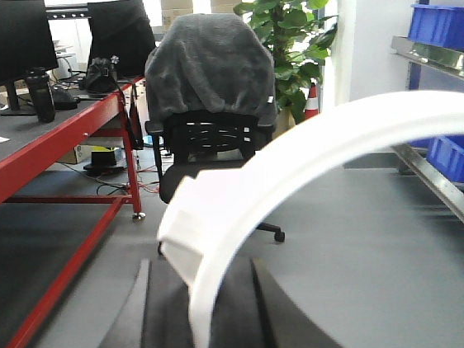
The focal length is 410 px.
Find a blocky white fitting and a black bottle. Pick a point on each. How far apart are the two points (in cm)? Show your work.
Blocky white fitting: at (191, 224), depth ≈ 8.9 cm
Black bottle: at (39, 92), depth ≈ 153.3 cm
Offset across the image ≈ 67.9 cm
Depth offset = 153.3 - 8.9 = 144.4 cm
Total distance = √(offset across the image² + depth offset²) = √(67.9² + 144.4²) = 159.6 cm
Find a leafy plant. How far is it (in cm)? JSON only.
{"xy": [291, 26], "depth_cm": 261.6}
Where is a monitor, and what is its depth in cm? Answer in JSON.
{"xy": [10, 30], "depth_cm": 160.1}
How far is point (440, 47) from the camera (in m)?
1.713
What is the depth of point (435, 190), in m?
1.780
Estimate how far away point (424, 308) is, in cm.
154.9
